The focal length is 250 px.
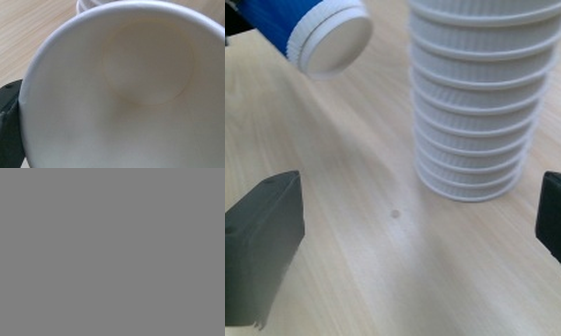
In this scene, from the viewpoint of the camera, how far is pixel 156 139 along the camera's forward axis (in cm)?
10.9

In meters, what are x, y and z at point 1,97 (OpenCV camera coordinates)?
(-0.036, 0.004, 0.080)

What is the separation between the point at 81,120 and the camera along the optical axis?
10.4cm

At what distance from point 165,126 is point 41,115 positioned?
2.22 inches

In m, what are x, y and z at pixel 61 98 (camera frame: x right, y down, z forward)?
(-0.019, 0.005, 0.094)

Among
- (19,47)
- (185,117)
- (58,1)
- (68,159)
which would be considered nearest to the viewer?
(68,159)

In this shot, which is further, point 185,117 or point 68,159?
point 185,117

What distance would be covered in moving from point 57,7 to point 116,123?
217mm

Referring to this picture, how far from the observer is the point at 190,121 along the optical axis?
0.107 meters

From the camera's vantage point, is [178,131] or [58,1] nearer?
[178,131]

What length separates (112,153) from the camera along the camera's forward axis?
10.2 cm

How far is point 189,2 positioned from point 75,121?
0.300 meters

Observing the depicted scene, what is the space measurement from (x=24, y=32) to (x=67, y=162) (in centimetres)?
20.4

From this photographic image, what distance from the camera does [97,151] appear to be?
101 mm

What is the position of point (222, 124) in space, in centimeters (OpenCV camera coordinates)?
(3.9, 1.4, 9.0)

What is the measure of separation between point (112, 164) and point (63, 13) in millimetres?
228

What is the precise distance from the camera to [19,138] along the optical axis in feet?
0.266

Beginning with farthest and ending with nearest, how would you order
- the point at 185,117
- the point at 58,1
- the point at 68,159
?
the point at 58,1 → the point at 185,117 → the point at 68,159

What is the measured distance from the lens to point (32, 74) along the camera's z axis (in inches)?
3.00

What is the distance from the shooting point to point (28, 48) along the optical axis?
0.825ft

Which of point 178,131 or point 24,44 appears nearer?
point 178,131

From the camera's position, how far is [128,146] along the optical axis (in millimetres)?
107

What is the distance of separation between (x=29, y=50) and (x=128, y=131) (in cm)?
17.3
